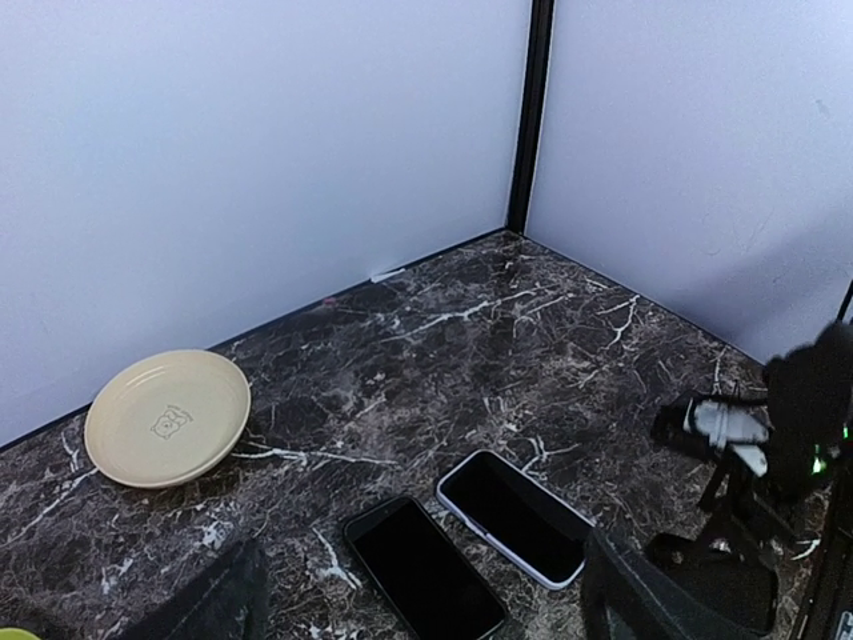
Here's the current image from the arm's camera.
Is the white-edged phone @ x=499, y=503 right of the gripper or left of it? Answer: Right
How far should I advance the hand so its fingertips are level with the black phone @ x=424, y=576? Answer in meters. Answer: 0.158m
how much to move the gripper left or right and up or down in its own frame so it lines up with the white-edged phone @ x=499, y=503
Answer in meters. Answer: Right: 0.071m and down: 0.221m
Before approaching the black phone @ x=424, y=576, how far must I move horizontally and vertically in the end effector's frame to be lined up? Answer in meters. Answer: Right: 0.003m and down: 0.237m
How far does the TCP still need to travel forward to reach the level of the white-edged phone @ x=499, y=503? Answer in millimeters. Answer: 227mm
